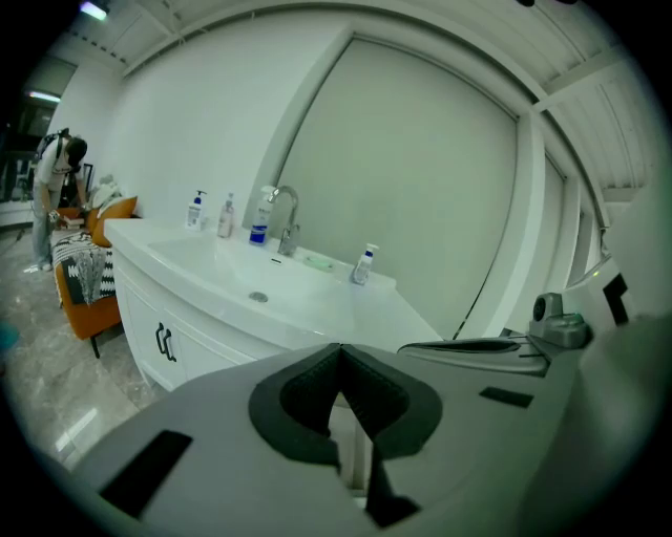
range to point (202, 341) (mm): 274
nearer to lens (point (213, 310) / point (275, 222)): point (213, 310)
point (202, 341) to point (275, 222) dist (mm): 701
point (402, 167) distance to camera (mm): 781
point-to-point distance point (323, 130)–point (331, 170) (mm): 262
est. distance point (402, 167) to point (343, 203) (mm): 408
